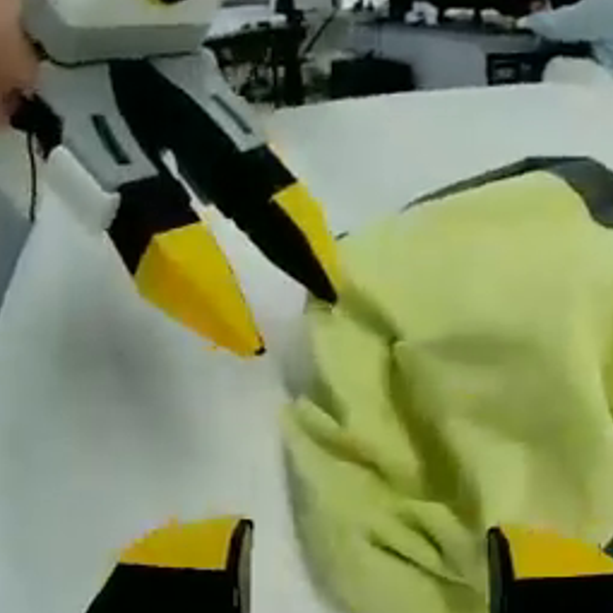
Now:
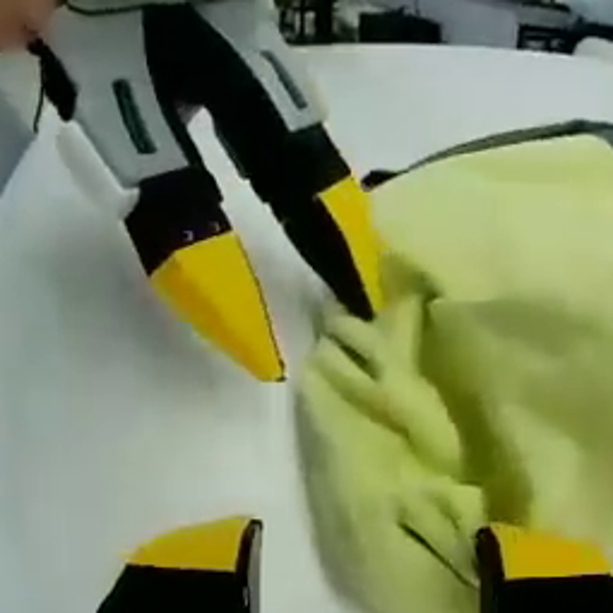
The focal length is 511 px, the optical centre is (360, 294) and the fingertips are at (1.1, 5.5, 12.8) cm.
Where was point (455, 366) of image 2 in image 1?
[415, 398]
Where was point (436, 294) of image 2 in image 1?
[397, 337]
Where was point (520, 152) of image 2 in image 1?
[474, 197]
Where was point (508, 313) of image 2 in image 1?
[461, 345]
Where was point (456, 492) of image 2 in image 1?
[422, 510]
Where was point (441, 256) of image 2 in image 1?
[400, 300]
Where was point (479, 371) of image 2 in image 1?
[434, 399]
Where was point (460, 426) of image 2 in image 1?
[421, 458]
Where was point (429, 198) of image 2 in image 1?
[390, 249]
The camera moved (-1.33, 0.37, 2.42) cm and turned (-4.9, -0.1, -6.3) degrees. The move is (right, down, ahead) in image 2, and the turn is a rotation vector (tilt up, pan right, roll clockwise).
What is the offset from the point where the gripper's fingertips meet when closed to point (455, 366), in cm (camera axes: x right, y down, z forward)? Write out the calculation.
Match in image 1: (415, 398)
Lens distortion: small
Without the rotation = (415, 398) rotated by (4.9, 0.1, 6.3) degrees = (406, 359)
Disparity in x = 406 - 455 = -49 px
Pixels from centre = 406 - 360 = 46 px
Depth = (focal length × move right - pixels from centre × move ahead) / disparity = (511 × (-1.33) - 46 × 2.42) / (-49) = (-679.63 - 111.32) / (-49) = -790.95 / (-49) = 16.1 cm
Right of the camera = (x - centre x) × depth / focal length = (455 - 360) × 16.1 / 511 = 3.0 cm
Down from the camera = (y - centre y) × depth / focal length = (366 - 294) × 16.1 / 511 = 2.3 cm
From the fingertips = (right, down, depth) - fingertips = (3.0, 2.3, 16.1) - (1.1, 5.5, 12.8) = (1.9, -3.2, 3.3) cm
Between the fingers? no
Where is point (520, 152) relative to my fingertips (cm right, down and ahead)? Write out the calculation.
Match in image 1: (474, 197)
Lens distortion: too large to triangulate
Estimated depth ≈ 26.0 cm
Right of the camera ≈ 8.7 cm
Down from the camera ≈ -7.7 cm
From the fingertips = (right, down, depth) - fingertips = (8.7, -7.7, 26.0) - (1.1, 5.5, 12.8) = (7.6, -13.2, 13.2) cm
Between the fingers? no
